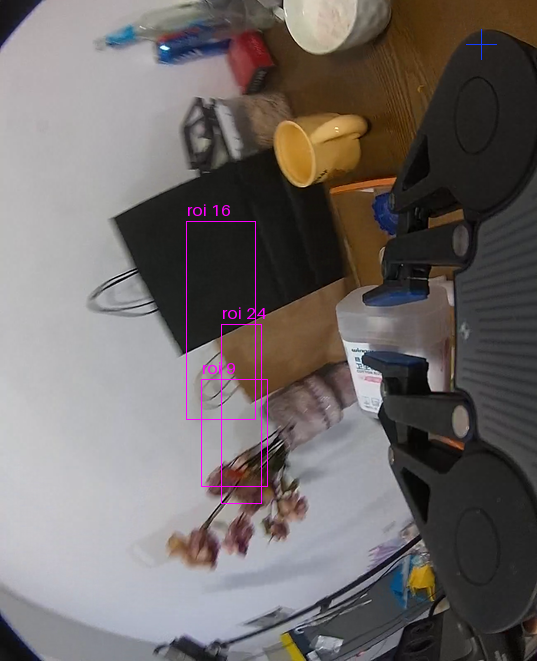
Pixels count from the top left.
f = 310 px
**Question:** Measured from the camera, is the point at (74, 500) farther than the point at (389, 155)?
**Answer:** yes

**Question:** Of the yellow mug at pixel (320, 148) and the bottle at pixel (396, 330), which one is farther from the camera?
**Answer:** yellow mug

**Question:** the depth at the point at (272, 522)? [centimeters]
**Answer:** 69.5

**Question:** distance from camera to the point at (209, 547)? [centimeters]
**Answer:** 40.6

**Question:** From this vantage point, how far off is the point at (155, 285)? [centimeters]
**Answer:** 42.6

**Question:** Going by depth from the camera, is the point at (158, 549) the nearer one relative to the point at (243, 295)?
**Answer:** no

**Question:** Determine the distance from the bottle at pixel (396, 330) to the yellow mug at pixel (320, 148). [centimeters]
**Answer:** 27.6

